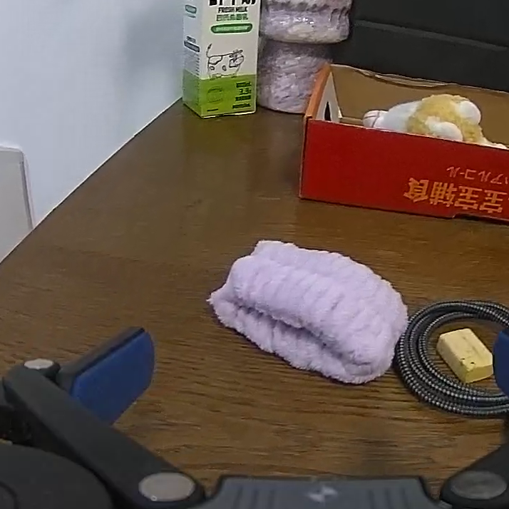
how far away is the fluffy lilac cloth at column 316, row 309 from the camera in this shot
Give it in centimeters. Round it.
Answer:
I'd estimate 24cm.
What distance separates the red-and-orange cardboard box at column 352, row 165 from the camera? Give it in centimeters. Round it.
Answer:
I'd estimate 42cm.
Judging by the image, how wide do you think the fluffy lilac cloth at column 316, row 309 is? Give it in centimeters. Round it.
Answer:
About 6cm.
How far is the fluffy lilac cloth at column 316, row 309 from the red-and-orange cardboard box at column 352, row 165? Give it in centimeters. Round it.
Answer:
~20cm
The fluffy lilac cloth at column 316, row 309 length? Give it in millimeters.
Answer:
Around 93mm, longest side.
